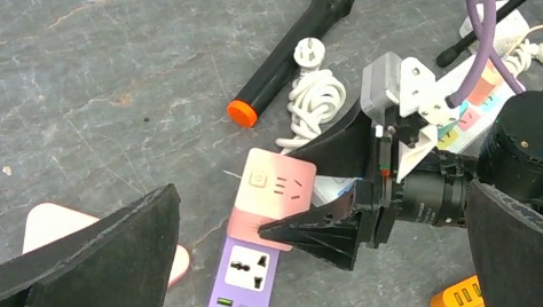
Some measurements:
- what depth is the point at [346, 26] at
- 62.6 cm
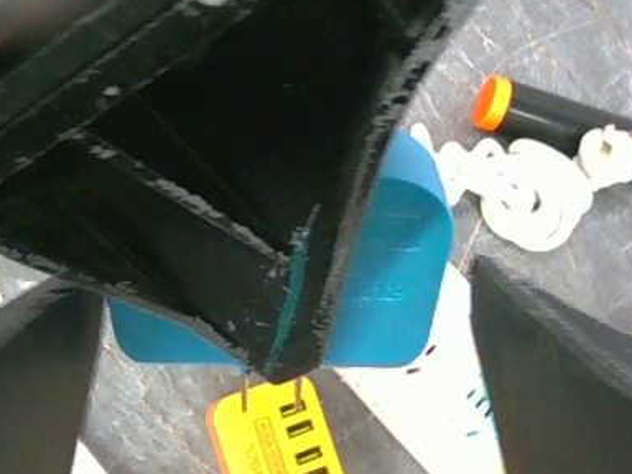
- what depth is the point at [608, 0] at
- 49.6 cm
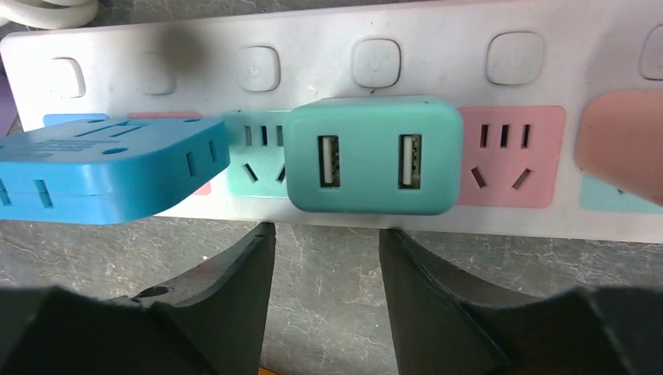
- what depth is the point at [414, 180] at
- 7.7 cm
